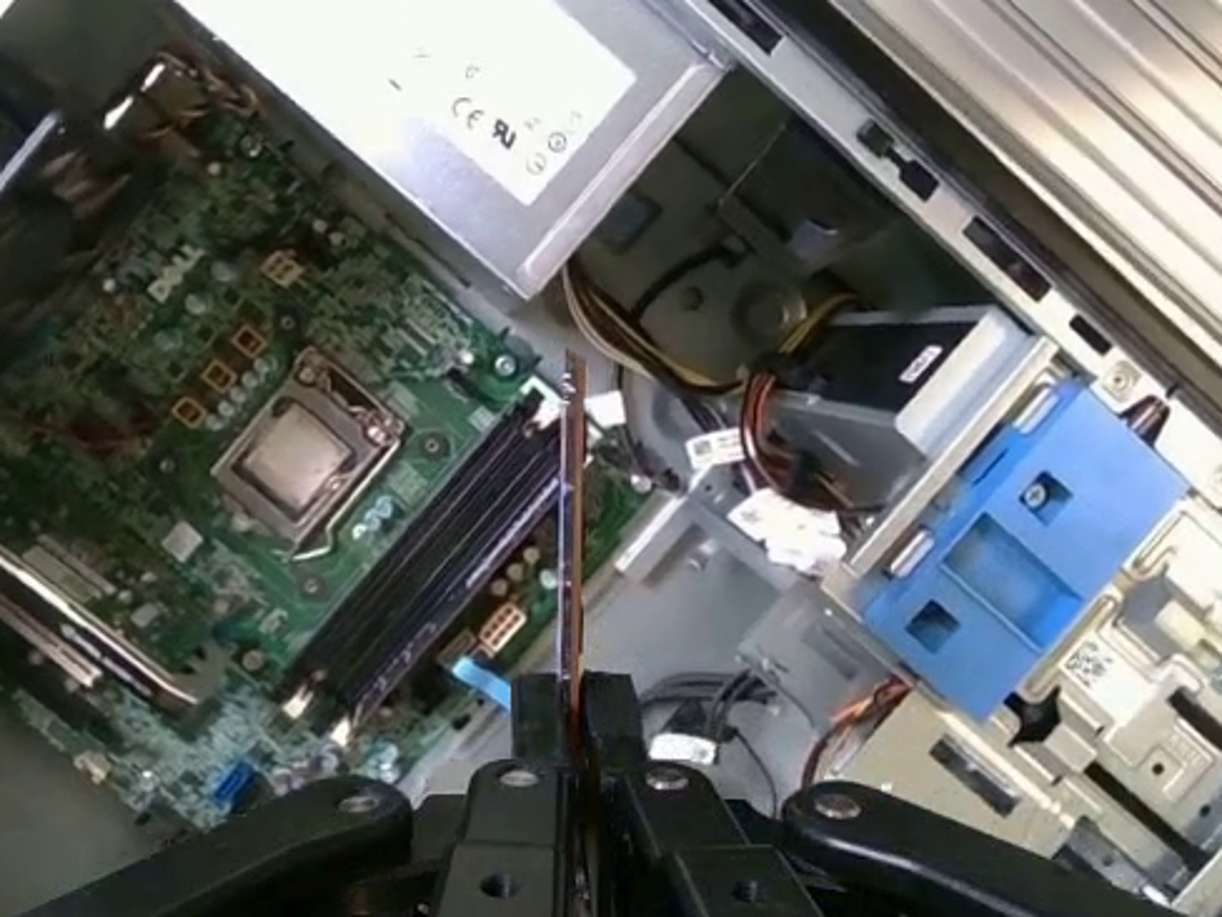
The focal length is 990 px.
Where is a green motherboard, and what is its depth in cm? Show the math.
Pixel: (231, 417)
Endpoints: (21, 716), (412, 259)
Apparent size = sqrt((412 - 21)^2 + (716 - 259)^2) = 601 px
True size ≈ 24.4 cm
Distance from the camera = focal length * true size / apparent size = 990 * 24.4 / 601 = 40.2 cm
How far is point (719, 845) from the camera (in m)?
0.100
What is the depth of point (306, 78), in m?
0.247
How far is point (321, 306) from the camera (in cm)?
39.2
